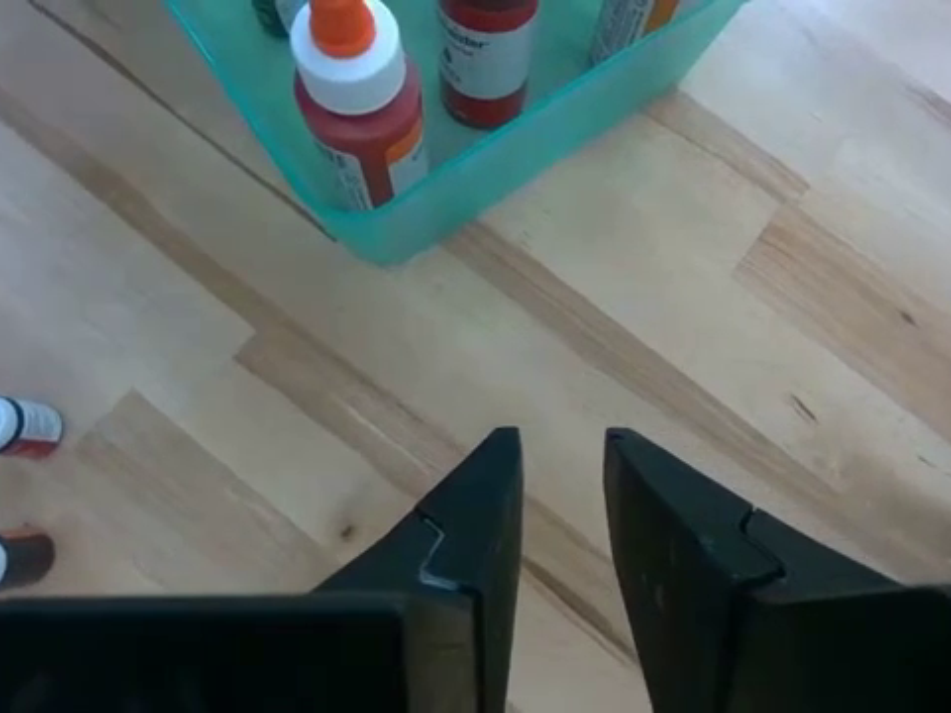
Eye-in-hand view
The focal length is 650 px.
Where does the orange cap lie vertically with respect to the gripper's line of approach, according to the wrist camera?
7.2 centimetres up.
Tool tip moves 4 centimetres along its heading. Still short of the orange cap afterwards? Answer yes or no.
Yes.
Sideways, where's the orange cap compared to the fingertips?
5.1 centimetres left.
